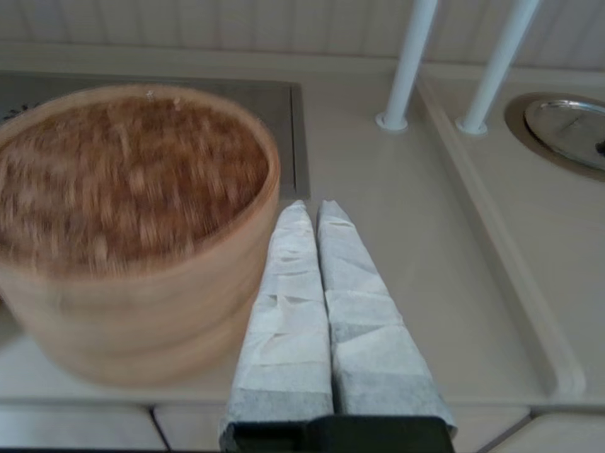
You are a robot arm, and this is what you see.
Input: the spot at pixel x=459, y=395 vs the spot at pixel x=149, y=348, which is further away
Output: spot at pixel x=459, y=395
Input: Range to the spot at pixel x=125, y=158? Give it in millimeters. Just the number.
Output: 354
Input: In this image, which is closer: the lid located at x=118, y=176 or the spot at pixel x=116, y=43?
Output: lid located at x=118, y=176
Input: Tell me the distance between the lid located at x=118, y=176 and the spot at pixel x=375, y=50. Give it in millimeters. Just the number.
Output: 712
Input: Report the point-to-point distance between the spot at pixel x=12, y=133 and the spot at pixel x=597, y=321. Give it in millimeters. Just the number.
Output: 660
